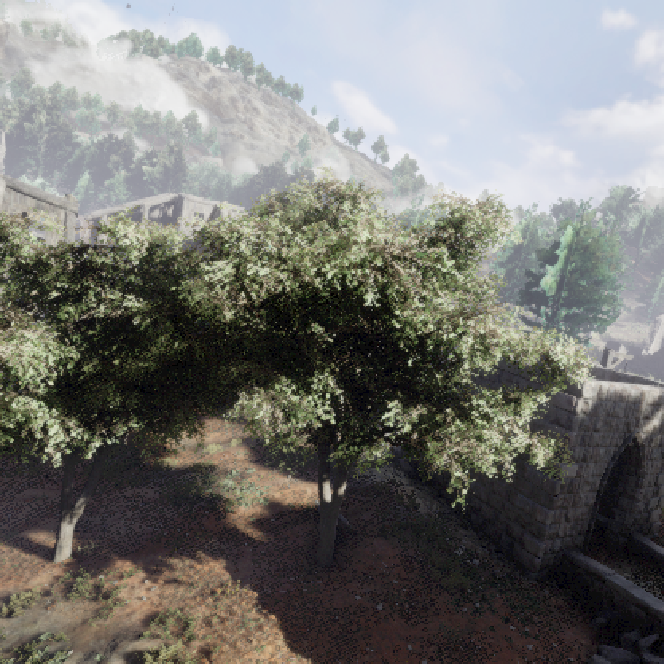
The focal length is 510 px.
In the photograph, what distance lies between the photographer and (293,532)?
12.8 m

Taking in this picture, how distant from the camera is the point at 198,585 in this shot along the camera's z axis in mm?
10832

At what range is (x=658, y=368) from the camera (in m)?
40.8

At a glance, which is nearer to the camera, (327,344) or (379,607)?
(327,344)

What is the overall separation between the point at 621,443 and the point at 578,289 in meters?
16.6

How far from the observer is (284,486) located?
15.2 metres

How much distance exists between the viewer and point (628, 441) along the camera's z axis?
1340 cm

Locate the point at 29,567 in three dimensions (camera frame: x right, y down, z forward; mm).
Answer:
(-6694, 5256, 11685)

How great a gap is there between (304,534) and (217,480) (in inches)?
165

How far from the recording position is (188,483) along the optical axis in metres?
14.7

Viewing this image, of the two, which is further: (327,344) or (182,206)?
(182,206)

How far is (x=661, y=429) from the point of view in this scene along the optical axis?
14367 millimetres

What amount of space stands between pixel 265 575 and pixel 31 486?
8773 mm

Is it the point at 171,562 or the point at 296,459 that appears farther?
the point at 296,459

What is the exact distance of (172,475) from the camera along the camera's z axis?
54.1 ft

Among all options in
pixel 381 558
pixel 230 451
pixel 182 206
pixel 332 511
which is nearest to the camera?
pixel 332 511

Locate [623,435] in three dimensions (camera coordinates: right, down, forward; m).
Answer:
(7.96, 2.84, 13.41)

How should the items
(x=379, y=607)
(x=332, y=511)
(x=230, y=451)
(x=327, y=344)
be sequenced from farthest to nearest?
(x=230, y=451)
(x=332, y=511)
(x=379, y=607)
(x=327, y=344)

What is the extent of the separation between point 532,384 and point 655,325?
44.3 metres

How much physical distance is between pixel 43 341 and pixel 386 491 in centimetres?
1001

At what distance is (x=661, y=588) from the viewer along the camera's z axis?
12.9 m

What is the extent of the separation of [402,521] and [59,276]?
10.1m

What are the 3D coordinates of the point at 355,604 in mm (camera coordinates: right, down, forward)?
(506, 5587, 10350)
